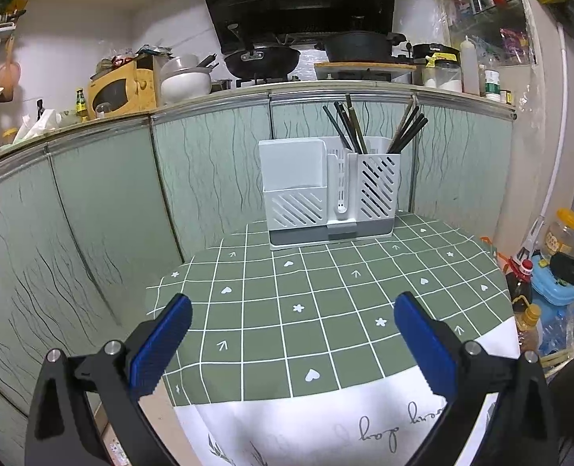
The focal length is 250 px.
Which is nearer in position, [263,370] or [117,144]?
[263,370]

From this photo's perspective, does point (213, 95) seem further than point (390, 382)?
Yes

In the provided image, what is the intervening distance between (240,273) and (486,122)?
2.915ft

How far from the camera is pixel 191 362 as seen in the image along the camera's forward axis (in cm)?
24.0

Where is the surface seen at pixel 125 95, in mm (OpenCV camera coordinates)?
(-755, -634, 821)

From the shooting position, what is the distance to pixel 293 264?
395 mm

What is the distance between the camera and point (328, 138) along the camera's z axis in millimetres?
429

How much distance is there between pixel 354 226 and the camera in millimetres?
426

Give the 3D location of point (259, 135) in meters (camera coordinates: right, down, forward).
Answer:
(-0.089, -0.306, 0.727)

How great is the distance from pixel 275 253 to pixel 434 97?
2.200 feet

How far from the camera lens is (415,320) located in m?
0.086

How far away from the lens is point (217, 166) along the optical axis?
0.793 metres

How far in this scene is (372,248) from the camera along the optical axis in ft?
1.374

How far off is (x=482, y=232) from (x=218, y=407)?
1031 millimetres

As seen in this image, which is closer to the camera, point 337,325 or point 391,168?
point 337,325

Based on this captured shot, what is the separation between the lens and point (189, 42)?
3.406 feet

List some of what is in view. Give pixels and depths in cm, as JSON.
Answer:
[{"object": "white utensil holder", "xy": [332, 192], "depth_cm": 40.6}, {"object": "small counter", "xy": [332, 316], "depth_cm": 29.3}, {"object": "green cabinet fronts", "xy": [208, 180], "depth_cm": 82.2}]

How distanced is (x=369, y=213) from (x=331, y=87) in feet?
1.464
